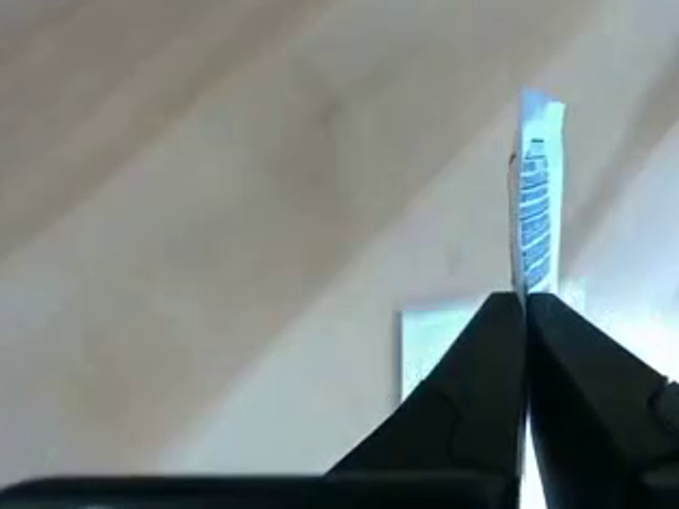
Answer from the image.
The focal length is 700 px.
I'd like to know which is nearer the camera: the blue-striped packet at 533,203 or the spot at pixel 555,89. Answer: the blue-striped packet at 533,203
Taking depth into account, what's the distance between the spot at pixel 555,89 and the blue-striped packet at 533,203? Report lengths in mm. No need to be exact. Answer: approximately 67 millimetres
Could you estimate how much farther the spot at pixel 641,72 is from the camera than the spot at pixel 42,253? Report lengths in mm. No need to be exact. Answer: approximately 68 millimetres
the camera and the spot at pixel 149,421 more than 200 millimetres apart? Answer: nope
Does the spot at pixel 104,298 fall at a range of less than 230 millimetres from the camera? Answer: yep
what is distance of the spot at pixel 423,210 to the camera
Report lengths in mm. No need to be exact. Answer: approximately 153 millimetres
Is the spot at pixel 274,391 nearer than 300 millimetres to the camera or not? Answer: yep
